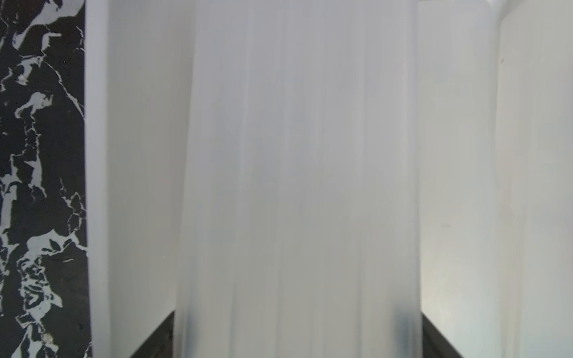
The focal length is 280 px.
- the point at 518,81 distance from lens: 13.8 centimetres
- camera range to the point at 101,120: 9.3 centimetres
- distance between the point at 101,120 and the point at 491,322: 19.7 centimetres
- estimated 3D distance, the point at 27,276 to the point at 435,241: 23.1 centimetres
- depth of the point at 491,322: 14.6 centimetres
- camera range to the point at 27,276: 16.8 centimetres
